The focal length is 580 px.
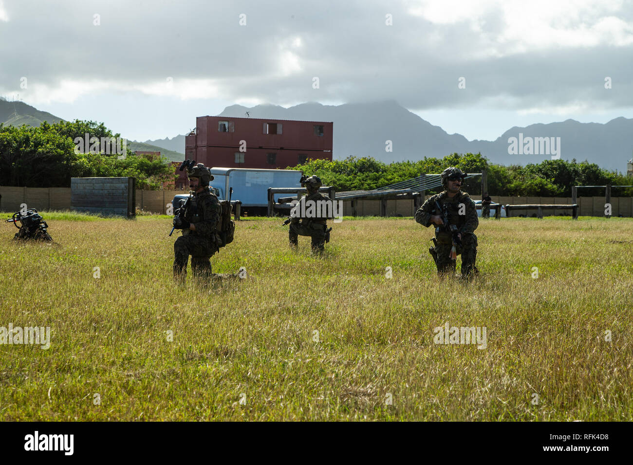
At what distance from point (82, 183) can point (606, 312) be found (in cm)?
2906

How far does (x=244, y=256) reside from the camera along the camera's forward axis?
11.8 m

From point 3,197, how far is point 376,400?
34918 mm

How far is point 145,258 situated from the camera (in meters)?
11.0

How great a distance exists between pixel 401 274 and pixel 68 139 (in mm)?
36962

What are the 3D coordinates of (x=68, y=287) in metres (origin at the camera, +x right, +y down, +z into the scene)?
(-3.15, 0.70, 7.45)

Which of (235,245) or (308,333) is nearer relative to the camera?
(308,333)

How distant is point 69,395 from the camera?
154 inches

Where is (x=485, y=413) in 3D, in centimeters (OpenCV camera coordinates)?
(106, 113, 366)

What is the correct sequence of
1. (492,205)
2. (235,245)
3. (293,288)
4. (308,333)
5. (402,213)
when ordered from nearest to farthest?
(308,333), (293,288), (235,245), (492,205), (402,213)

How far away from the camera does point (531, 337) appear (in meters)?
5.37

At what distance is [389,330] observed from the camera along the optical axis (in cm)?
564

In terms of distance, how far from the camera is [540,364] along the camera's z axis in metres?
4.49

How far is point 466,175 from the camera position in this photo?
30.3 feet

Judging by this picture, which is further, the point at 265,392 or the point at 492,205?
the point at 492,205

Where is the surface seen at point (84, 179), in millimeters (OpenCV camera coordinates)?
(-12253, -2816, 30875)

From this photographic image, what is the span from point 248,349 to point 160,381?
960 mm

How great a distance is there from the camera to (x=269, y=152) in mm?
61625

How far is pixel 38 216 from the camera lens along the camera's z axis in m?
13.9

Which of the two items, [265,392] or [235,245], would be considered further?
[235,245]

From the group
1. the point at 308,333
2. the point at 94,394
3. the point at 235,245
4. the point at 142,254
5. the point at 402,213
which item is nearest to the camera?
the point at 94,394

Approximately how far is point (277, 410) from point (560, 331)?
3278 millimetres

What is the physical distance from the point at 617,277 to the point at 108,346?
7736mm
